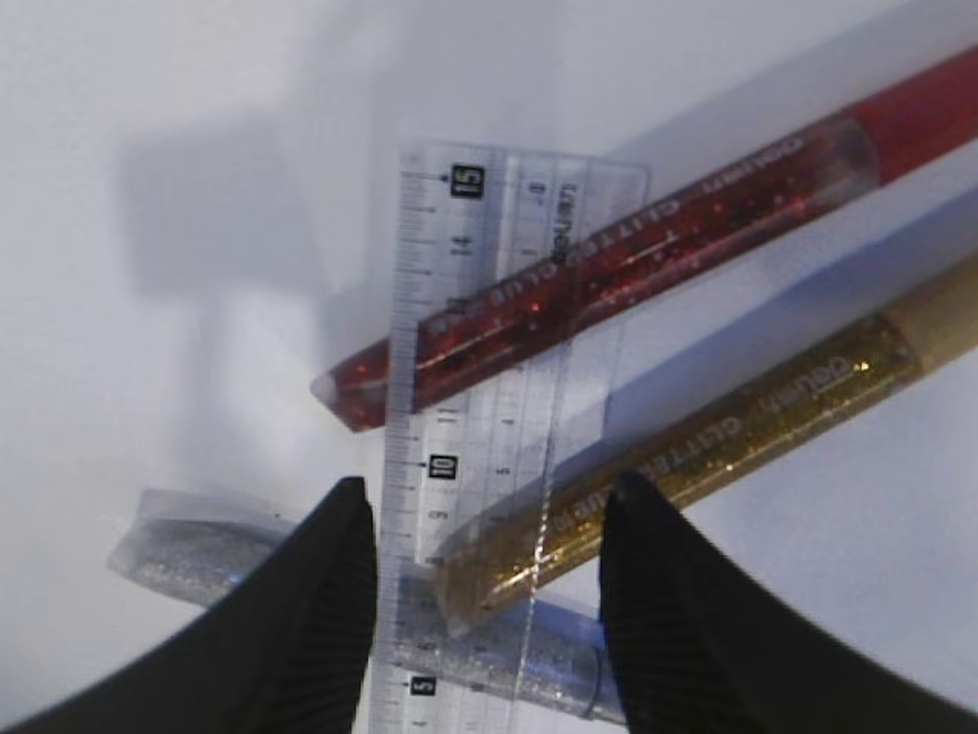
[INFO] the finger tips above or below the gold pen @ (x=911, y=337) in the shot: below
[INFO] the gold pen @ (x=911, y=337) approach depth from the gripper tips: 1.3 cm
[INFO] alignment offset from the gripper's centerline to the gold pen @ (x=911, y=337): 7.1 cm right; 2.1 cm up
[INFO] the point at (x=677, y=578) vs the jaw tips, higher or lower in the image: lower
